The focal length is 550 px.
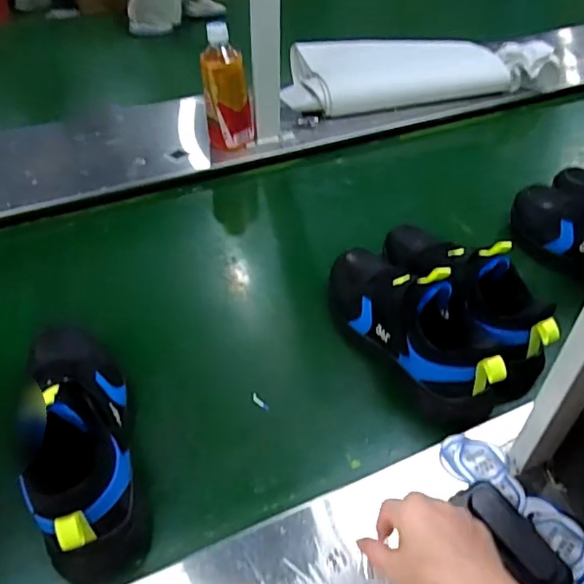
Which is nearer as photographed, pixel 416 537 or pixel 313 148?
pixel 416 537

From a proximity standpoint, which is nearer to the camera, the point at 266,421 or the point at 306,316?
the point at 266,421

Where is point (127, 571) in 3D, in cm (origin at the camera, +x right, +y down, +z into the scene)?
(-14.5, 24.7, 48.9)

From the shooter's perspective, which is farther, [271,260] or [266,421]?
[271,260]

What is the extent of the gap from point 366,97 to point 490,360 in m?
0.64

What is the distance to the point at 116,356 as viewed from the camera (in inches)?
24.91

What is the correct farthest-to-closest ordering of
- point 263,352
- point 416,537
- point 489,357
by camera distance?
point 263,352, point 489,357, point 416,537

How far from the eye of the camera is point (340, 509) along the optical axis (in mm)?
489

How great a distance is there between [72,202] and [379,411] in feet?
1.88

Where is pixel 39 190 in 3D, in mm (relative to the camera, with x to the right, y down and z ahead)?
(-385, -155, 855)

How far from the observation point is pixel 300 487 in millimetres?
540

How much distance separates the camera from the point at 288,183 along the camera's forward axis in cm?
89.6

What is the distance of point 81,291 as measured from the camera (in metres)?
0.70

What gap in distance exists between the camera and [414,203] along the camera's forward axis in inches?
32.86

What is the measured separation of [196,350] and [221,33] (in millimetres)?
473

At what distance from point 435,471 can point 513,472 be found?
74 millimetres

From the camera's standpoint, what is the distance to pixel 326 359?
2.138 feet

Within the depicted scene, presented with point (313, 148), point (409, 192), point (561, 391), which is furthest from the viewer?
point (313, 148)

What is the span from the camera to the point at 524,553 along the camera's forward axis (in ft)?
1.44

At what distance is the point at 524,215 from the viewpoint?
79.5 centimetres

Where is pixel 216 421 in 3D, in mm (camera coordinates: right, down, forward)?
(-80, 138, 590)

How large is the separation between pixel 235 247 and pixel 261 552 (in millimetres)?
429

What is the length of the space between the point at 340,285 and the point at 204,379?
20.0 cm
